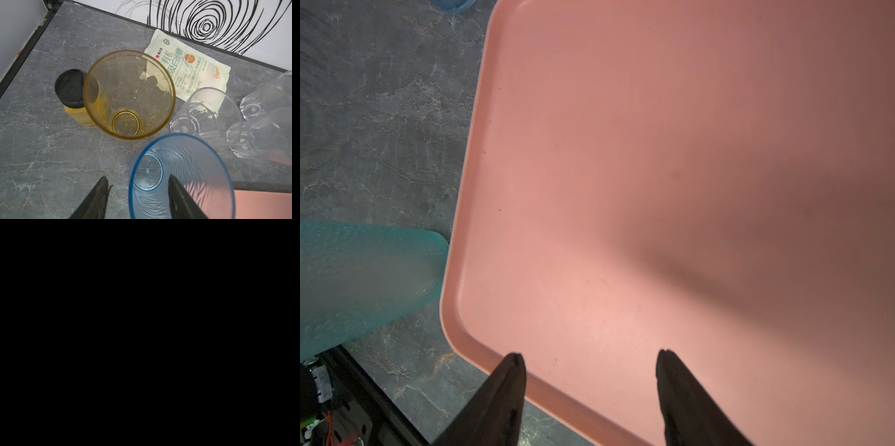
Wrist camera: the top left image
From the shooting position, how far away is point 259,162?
10.66 inches

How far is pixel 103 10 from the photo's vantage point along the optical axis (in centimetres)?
34.9

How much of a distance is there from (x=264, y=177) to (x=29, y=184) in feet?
1.418

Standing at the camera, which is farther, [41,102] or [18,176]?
[41,102]

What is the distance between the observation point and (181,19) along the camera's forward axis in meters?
0.347

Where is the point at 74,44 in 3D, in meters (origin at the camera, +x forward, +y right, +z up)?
(0.274, -0.166, 0.139)

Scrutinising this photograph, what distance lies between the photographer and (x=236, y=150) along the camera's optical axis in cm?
25.8

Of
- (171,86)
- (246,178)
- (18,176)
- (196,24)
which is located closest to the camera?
(171,86)

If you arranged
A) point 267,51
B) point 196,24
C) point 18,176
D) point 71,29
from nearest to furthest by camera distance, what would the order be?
point 18,176 < point 71,29 < point 196,24 < point 267,51

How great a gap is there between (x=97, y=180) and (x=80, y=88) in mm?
149

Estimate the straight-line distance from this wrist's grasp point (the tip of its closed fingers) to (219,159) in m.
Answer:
0.069

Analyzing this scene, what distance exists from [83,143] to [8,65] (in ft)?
0.886

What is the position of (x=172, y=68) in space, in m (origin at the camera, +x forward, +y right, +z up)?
(0.292, 0.060, 0.090)

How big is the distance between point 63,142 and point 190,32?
0.416 meters

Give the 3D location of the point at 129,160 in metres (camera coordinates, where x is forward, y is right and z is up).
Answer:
(0.221, -0.031, -0.086)

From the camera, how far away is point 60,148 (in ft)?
0.670

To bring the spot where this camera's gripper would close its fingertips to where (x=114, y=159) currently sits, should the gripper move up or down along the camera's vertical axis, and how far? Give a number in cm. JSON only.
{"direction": "down", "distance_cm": 3.2}

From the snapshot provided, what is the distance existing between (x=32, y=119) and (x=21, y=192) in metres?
0.110

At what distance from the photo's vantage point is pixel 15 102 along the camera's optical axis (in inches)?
8.37

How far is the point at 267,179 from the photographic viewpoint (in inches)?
10.30

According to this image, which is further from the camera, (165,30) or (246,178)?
(165,30)

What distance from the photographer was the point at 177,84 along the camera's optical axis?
280 mm

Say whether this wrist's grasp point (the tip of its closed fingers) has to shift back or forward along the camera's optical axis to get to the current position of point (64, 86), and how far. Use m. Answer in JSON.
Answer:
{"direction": "forward", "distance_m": 0.040}

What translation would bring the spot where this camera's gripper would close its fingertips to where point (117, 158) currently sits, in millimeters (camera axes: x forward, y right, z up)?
(125, -47, -30)

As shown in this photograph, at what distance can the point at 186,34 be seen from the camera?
376 mm

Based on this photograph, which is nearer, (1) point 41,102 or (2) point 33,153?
(2) point 33,153

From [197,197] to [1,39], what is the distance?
0.443m
